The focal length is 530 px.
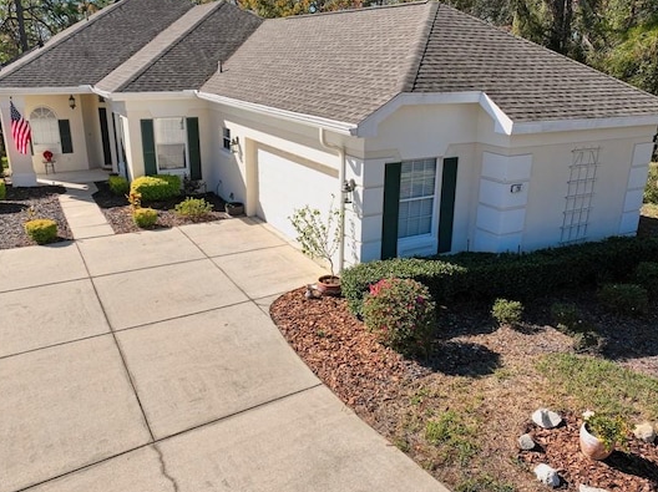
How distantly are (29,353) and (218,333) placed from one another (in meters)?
2.66

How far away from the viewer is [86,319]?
8.62m

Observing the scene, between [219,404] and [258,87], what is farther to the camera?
[258,87]

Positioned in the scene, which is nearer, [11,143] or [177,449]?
[177,449]

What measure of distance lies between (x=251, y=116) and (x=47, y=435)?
29.6ft

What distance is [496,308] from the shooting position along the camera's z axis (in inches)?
339

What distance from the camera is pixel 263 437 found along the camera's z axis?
19.6ft

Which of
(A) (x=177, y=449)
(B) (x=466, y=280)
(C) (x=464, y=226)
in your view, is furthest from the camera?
(C) (x=464, y=226)

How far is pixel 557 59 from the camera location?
12082mm

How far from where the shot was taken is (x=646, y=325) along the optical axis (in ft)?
29.5

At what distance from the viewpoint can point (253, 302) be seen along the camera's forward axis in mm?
9343

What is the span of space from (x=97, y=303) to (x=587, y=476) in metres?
7.75

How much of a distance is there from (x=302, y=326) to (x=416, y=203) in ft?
11.1

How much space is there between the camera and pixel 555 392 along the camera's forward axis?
22.1 feet

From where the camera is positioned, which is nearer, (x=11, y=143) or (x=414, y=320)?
(x=414, y=320)

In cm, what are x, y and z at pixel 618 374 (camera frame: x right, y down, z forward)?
(393, 174, 722)

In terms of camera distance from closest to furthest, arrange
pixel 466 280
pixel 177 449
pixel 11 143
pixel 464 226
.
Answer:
pixel 177 449 → pixel 466 280 → pixel 464 226 → pixel 11 143

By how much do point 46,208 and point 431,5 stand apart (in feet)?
37.5

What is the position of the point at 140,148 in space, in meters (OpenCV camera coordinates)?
(-5.39, -2.78, 15.11)

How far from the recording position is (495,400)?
21.5 ft

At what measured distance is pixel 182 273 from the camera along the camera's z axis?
34.6 feet

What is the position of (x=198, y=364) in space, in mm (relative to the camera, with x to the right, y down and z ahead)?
(-1812, 1646, 7395)

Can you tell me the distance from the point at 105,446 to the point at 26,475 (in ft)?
2.48
